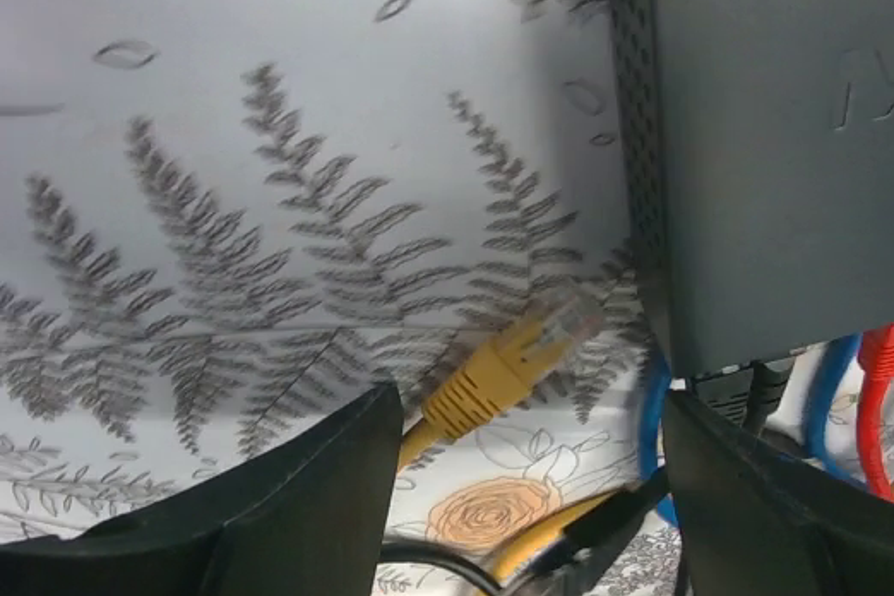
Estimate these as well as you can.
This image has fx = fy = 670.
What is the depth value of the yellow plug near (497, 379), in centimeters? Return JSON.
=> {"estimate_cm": 14.1}
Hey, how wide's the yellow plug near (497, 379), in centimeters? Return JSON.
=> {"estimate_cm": 1.4}
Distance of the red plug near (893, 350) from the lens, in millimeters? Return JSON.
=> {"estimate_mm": 155}
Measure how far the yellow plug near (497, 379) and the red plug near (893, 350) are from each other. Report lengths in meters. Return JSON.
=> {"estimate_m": 0.092}
